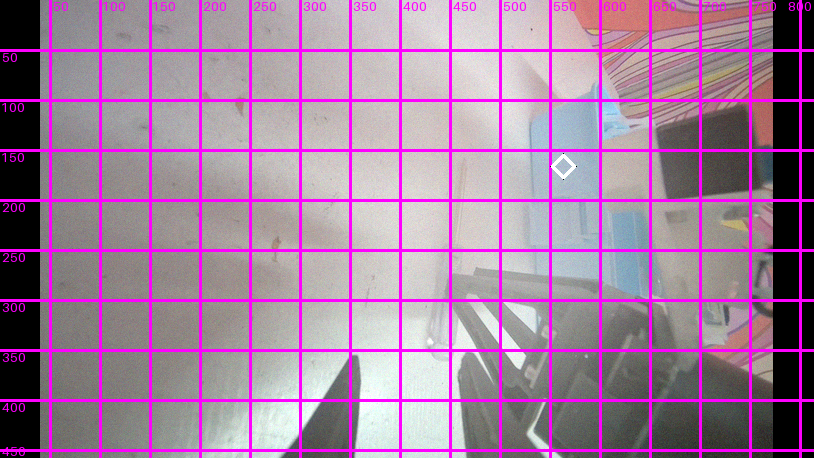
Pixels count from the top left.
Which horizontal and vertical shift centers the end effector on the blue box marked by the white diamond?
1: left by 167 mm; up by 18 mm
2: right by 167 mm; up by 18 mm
2: right by 167 mm; up by 18 mm

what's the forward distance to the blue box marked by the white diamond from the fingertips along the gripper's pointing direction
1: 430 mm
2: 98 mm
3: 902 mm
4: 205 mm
4: 205 mm

